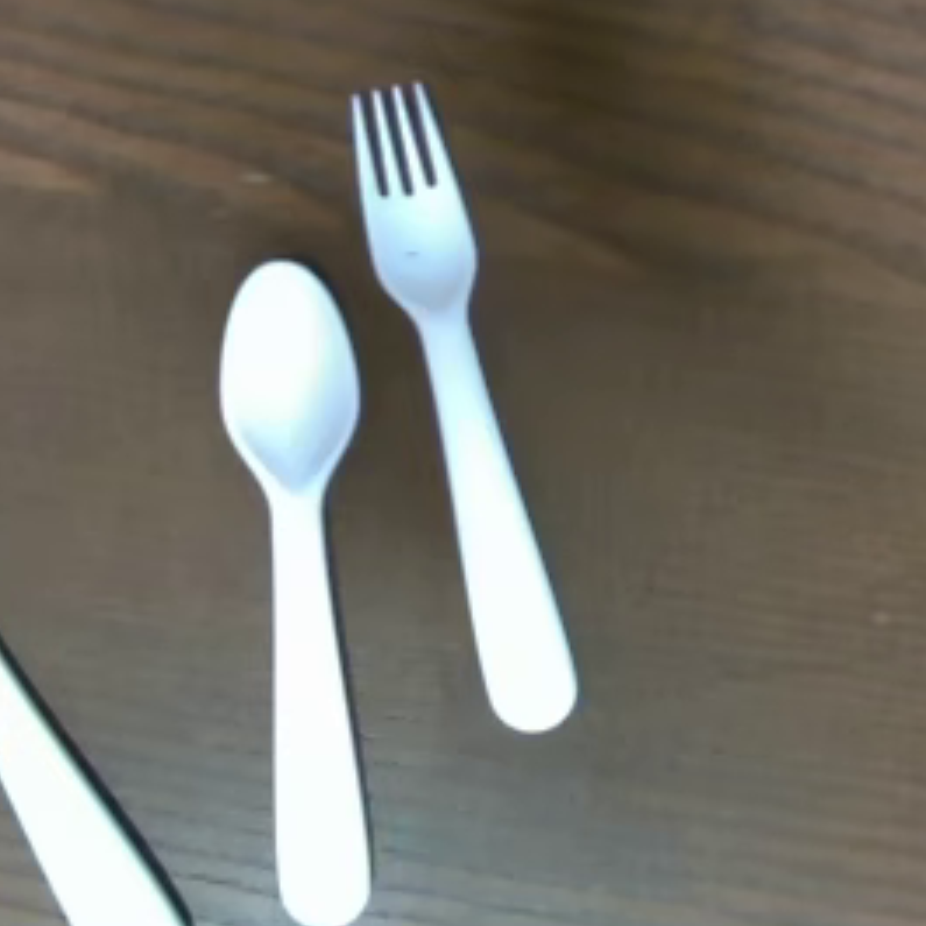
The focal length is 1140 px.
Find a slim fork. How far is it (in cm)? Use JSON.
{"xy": [410, 186], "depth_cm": 28.1}
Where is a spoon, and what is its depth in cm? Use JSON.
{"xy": [284, 358], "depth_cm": 27.4}
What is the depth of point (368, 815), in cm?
28.1
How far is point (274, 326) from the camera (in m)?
0.274
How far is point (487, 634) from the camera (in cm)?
28.2
